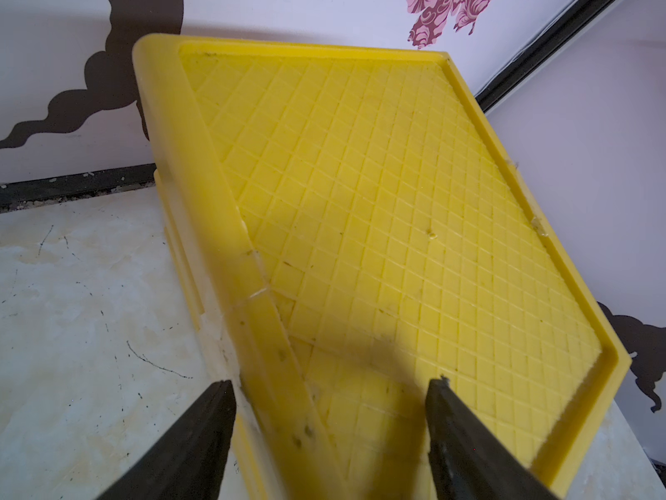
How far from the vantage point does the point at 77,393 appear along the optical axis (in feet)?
0.70

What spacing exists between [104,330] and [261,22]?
29.0 centimetres

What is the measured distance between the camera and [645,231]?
1.636 ft

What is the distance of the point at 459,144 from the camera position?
155 mm

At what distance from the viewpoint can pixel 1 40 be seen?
17.2 cm

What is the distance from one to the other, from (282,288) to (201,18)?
251 millimetres

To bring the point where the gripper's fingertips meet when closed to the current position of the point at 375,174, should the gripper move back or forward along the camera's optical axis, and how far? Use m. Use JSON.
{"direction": "forward", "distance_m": 0.023}

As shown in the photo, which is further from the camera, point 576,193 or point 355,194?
point 576,193

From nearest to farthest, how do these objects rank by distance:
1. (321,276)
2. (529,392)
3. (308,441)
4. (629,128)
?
(308,441) < (321,276) < (529,392) < (629,128)

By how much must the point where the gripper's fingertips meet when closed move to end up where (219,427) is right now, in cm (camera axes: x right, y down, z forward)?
(-3.1, 0.3, -1.2)

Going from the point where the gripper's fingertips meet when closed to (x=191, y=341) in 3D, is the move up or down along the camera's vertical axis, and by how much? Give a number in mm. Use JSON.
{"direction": "down", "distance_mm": 32}

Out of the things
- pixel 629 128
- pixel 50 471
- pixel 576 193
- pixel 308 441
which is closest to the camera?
pixel 308 441

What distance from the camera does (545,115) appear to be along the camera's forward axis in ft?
1.82

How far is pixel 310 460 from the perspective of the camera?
0.232 feet

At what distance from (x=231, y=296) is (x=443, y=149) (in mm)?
127

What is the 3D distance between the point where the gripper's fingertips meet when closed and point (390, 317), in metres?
0.03

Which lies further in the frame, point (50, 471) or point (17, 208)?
point (17, 208)

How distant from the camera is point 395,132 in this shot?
13.5 cm

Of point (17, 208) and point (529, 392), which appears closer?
point (529, 392)

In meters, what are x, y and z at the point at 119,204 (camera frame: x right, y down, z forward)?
(-0.210, -0.042, 0.265)

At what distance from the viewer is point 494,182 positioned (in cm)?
16.1

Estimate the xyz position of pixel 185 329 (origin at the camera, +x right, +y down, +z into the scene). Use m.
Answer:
(-0.138, 0.069, 0.258)

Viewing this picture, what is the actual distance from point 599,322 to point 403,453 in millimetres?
142

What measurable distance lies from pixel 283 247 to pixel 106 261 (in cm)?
24.4

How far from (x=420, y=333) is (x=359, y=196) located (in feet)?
0.17

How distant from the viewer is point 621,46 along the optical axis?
0.46m

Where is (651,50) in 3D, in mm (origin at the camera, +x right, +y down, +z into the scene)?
(491, -289, 436)
